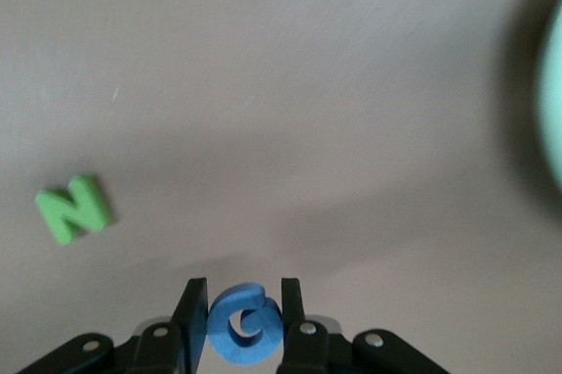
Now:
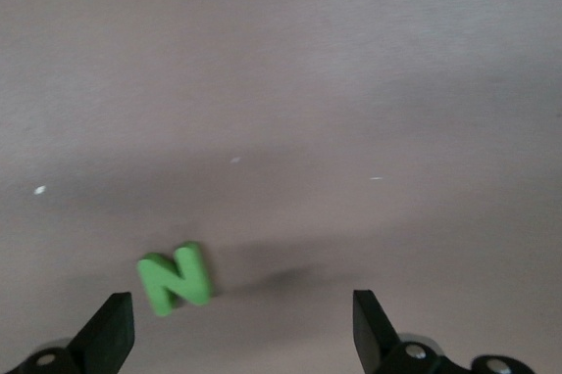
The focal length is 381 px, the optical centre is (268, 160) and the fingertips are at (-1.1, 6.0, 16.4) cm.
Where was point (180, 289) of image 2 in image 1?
[77, 218]
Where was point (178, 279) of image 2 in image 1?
[74, 209]
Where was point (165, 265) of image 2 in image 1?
[61, 198]
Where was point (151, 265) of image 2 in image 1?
[48, 198]
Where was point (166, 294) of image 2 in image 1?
[65, 224]
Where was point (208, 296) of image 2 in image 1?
[103, 222]
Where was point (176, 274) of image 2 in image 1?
[72, 204]
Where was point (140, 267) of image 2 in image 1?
[38, 201]
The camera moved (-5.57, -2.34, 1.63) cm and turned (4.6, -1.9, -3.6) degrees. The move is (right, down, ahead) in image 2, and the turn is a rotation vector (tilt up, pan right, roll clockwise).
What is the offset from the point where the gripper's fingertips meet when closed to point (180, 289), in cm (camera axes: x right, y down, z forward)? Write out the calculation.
Same point in image 1: (77, 218)
Lens distortion: small
Without the rotation = (77, 218) rotated by (-4.6, 1.9, 3.6) degrees = (86, 237)
Disparity in x = 86 − 180 = -94 px
Pixels from centre = 86 − 268 = -182 px
Depth = (focal length × move right − pixels from centre × move ahead) ÷ disparity = (381 × (-5.57) − (-182) × 1.63) ÷ (-94) = (-2122.17 − (-296.66)) ÷ (-94) = -1825.51 ÷ (-94) = 19.4 cm
Right of the camera = (x − centre x) × depth ÷ focal length = (180 − 268) × 19.4 ÷ 381 = -4.5 cm
Down from the camera = (y − centre y) × depth ÷ focal length = (289 − 160) × 19.4 ÷ 381 = 6.6 cm
Offset = (right, down, depth) − fingertips = (-4.5, 6.6, 19.4) − (-1.1, 6.0, 16.4) = (-3.4, 0.6, 3.0) cm
Between the fingers? no
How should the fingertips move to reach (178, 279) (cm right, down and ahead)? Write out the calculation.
Same point in image 1: (74, 209)
Lens distortion: small
Without the rotation = (74, 209) rotated by (-4.6, 1.9, 3.6) degrees = (84, 227)
Disparity in x = 84 − 178 = -94 px
Pixels from centre = 84 − 268 = -184 px
Depth = (focal length × move right − pixels from centre × move ahead) ÷ disparity = (381 × (-5.57) − (-184) × 1.63) ÷ (-94) = (-2122.17 − (-299.92)) ÷ (-94) = -1822.25 ÷ (-94) = 19.4 cm
Right of the camera = (x − centre x) × depth ÷ focal length = (178 − 268) × 19.4 ÷ 381 = -4.6 cm
Down from the camera = (y − centre y) × depth ÷ focal length = (279 − 160) × 19.4 ÷ 381 = 6.1 cm
Offset = (right, down, depth) − fingertips = (-4.6, 6.1, 19.4) − (-1.1, 6.0, 16.4) = (-3.5, 0.1, 3.0) cm
Between the fingers? no
